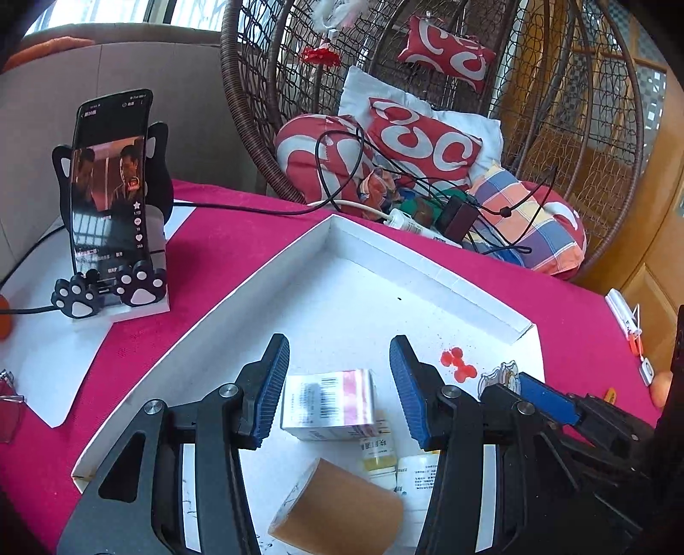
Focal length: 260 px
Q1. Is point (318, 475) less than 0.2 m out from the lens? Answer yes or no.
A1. Yes

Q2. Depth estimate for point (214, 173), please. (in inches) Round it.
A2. 24

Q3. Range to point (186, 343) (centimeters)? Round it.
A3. 13

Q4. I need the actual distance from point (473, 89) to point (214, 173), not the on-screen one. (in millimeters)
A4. 887

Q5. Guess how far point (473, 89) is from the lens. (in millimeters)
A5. 646

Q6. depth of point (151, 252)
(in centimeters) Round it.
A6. 19

